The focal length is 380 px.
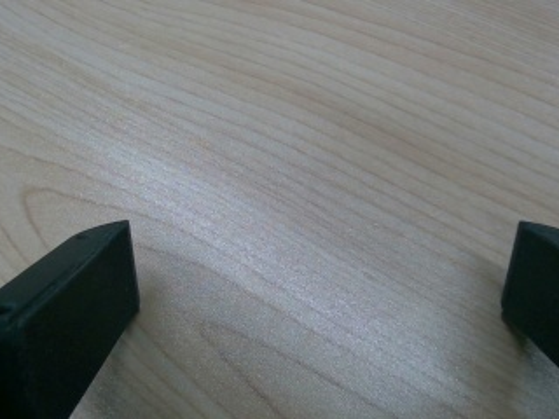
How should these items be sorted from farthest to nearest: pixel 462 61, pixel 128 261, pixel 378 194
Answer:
1. pixel 462 61
2. pixel 378 194
3. pixel 128 261

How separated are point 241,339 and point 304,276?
0.073 ft

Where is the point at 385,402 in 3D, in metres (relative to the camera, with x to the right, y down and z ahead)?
(0.024, 0.044, 0.086)

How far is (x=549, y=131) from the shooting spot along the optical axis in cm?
11.9

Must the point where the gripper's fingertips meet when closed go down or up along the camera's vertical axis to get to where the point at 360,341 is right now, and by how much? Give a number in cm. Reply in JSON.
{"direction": "down", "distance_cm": 2.6}

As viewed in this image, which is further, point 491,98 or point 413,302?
point 491,98

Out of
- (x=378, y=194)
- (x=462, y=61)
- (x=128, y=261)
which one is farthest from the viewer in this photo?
(x=462, y=61)

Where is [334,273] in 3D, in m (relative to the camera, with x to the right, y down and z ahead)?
(0.014, 0.017, 0.099)

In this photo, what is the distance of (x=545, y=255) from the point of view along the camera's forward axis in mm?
70

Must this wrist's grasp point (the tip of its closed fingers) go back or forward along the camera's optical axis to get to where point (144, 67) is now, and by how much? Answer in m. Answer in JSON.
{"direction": "forward", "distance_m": 0.022}

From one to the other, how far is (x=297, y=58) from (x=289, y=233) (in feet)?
0.222

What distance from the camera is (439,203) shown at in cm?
10.8

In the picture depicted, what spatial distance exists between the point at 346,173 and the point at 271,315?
1.84 inches

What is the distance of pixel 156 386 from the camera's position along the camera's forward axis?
0.089 metres

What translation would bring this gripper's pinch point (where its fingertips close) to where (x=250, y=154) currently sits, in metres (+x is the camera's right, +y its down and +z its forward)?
(-0.020, -0.023, 0.005)

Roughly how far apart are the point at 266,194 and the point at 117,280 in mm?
48

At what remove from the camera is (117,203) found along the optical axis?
11.0 cm

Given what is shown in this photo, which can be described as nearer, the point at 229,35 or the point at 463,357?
the point at 463,357

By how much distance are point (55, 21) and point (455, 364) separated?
0.178 metres

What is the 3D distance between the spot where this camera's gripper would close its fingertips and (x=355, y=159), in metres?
0.025

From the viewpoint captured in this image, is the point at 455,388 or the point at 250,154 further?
the point at 250,154

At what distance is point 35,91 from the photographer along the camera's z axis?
0.130 meters

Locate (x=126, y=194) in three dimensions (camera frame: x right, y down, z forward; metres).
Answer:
(-0.045, -0.004, 0.111)

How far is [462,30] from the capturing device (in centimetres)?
14.0

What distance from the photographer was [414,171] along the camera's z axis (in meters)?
0.113

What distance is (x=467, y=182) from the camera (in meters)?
0.111

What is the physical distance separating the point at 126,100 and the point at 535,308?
12.8 cm
